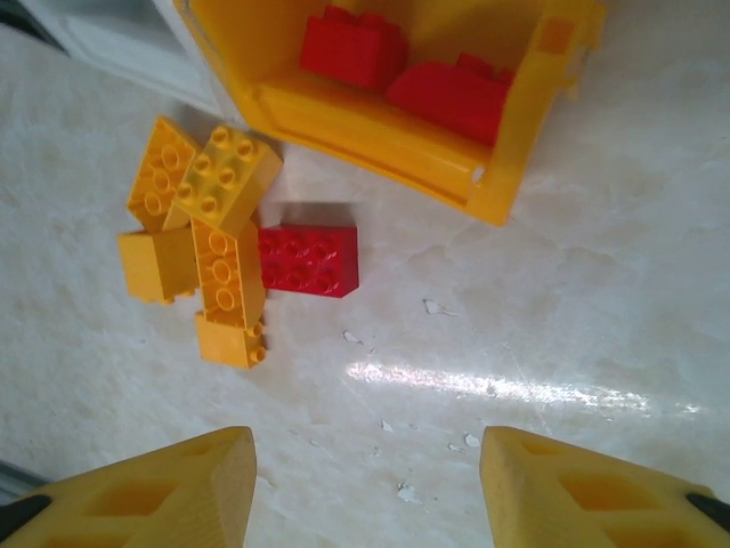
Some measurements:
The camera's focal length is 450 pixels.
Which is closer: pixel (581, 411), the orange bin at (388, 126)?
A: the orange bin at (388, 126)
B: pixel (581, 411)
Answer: A
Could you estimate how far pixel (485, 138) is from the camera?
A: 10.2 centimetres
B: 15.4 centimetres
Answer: B
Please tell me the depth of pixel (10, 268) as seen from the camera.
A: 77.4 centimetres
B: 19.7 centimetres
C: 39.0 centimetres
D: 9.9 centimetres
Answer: C
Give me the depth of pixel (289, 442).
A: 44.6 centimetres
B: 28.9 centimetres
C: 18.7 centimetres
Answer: B
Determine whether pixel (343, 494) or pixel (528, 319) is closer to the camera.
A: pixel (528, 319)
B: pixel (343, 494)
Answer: A
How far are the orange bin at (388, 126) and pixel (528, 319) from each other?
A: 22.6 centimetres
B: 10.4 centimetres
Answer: B
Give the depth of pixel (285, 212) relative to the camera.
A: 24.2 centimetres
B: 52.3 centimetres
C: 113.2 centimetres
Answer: A
